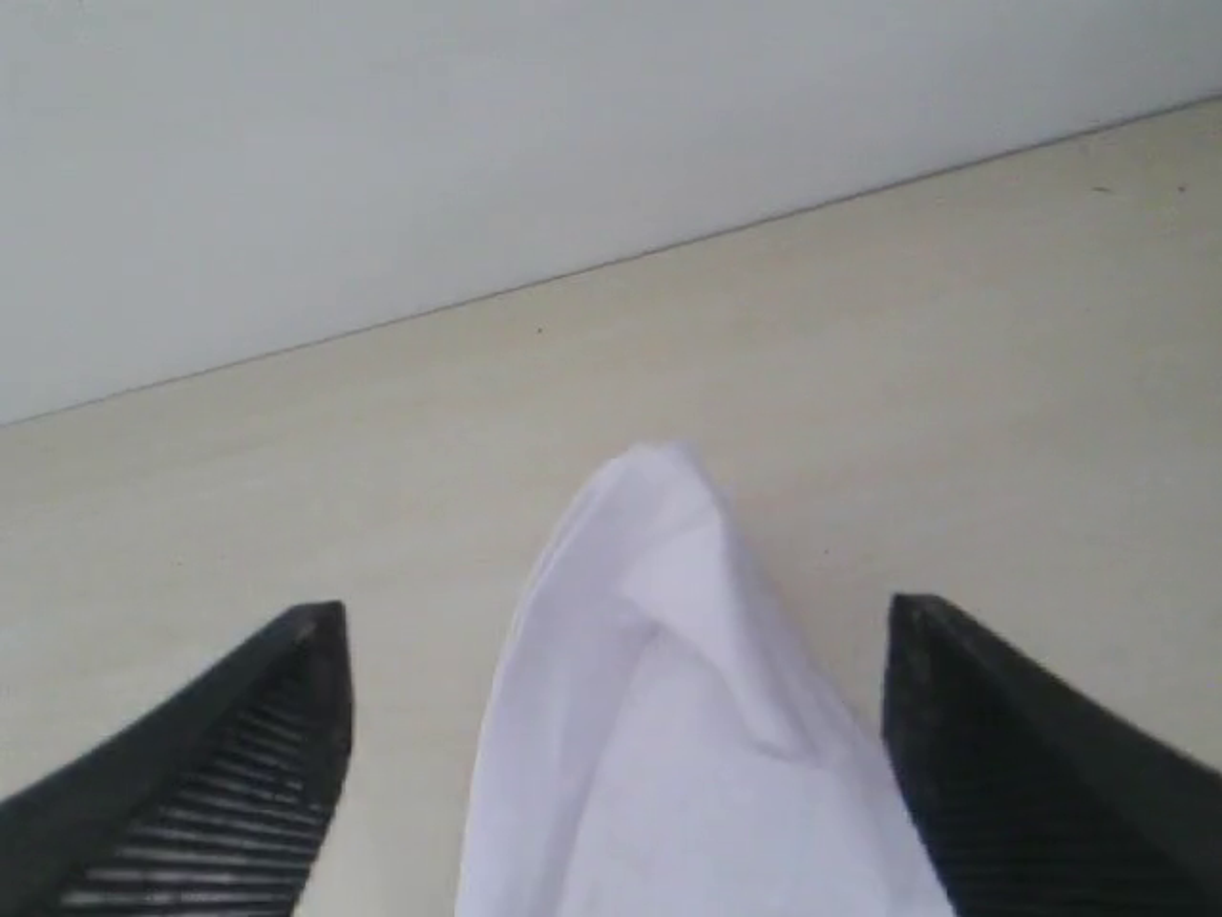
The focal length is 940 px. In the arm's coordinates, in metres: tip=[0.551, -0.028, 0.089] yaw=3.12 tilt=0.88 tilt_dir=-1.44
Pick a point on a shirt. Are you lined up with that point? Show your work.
Shirt: pixel (671, 726)
Going straight down, the gripper lands at: (708, 797)
Gap right in the picture ≈ -0.008 m
Gap up in the picture ≈ 0.017 m
Picture right, in the arm's axes = (cos(yaw), sin(yaw)) = (cos(3.12), sin(3.12)) = (-1.000, 0.022)
Picture up, in the arm's axes = (-sin(yaw), cos(yaw)) = (-0.022, -1.000)
Move = gap right × picture right + gap up × picture up = -0.008 × (-1.000, 0.022) + 0.017 × (-0.022, -1.000) = (0.008, -0.017) m
New position = tip + move = (0.551, -0.028) + (0.008, -0.017) = (0.559, -0.045) m
Length of the move = √(0.008² + (-0.017)²) = 0.019 m
Lined up (within 0.02 m)? 0.019 < 0.02, so yes
